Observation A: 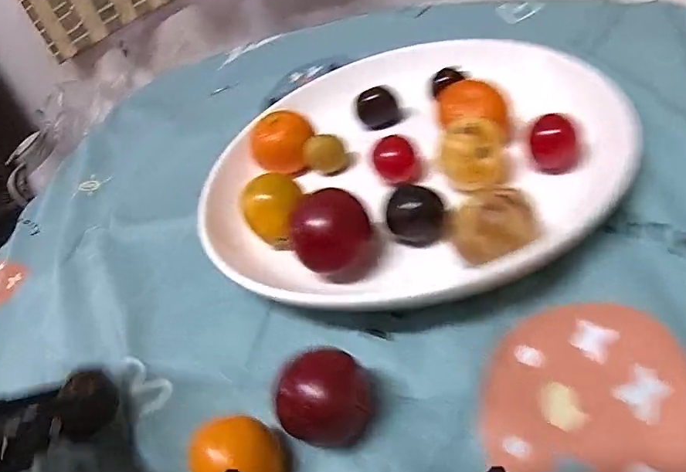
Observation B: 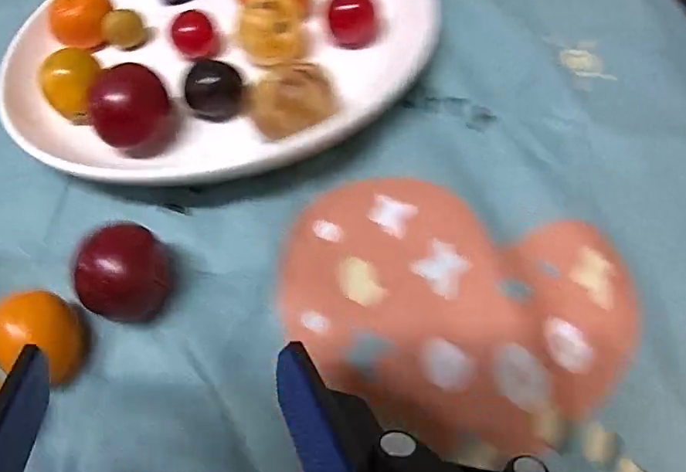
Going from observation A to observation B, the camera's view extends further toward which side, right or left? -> right
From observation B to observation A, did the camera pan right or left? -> left
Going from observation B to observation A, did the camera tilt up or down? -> up
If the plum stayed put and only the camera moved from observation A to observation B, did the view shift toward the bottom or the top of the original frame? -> the bottom
